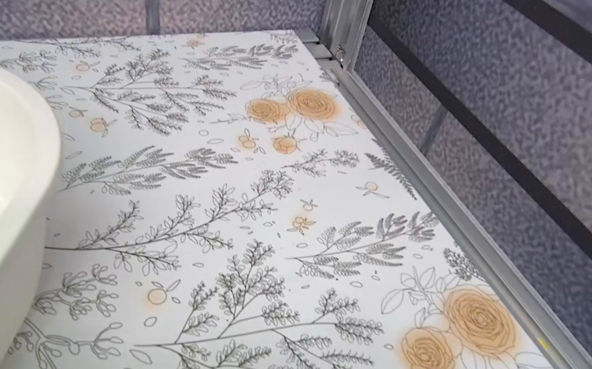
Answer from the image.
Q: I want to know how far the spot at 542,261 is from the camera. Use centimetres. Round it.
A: The camera is 34 centimetres from the spot at 542,261.
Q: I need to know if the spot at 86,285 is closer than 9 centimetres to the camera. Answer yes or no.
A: no
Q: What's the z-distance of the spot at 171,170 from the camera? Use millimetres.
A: Roughly 284 millimetres.
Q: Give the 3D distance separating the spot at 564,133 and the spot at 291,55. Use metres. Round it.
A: approx 0.22 metres
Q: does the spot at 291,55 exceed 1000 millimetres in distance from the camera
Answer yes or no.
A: no
